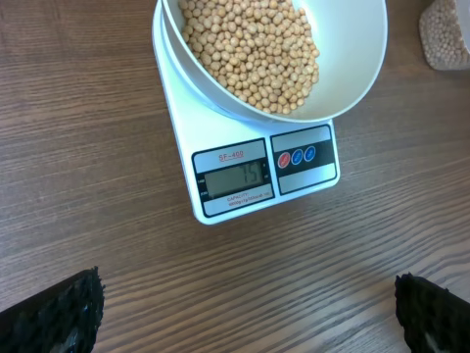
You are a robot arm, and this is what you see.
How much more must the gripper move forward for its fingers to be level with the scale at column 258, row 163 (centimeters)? 18.5cm ahead.
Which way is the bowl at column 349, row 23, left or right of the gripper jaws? Right, judging by the image.
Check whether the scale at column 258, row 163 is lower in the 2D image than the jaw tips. No.
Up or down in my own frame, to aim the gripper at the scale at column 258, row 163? It's down.
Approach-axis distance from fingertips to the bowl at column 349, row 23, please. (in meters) About 0.218m along the axis.
